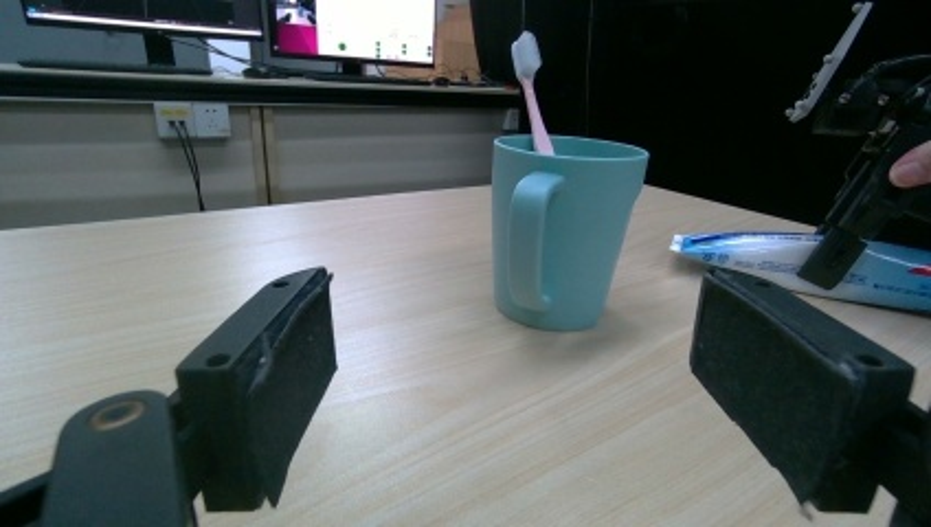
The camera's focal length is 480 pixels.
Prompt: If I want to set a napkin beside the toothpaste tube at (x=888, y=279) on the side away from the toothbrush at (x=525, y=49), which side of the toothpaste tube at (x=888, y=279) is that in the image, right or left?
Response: right

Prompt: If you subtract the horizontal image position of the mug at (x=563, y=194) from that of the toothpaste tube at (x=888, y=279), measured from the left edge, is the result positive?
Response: yes

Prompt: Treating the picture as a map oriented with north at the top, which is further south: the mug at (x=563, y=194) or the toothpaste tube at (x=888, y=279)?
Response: the toothpaste tube

